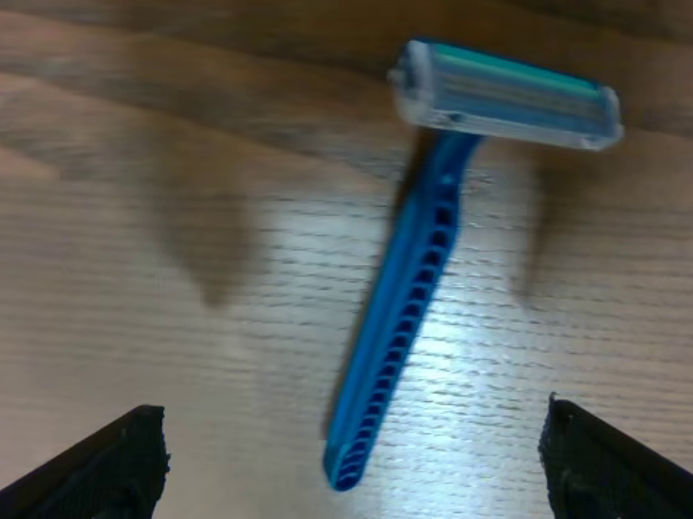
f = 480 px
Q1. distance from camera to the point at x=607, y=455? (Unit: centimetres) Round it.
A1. ~7 centimetres

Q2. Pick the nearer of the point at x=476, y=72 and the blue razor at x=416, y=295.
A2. the point at x=476, y=72

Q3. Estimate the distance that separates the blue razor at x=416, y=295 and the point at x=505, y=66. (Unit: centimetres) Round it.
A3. ~5 centimetres

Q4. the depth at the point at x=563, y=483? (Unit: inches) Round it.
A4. ~3 inches

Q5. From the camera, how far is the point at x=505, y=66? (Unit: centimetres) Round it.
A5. ~7 centimetres

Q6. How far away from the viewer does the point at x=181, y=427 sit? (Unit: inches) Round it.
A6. ~5 inches

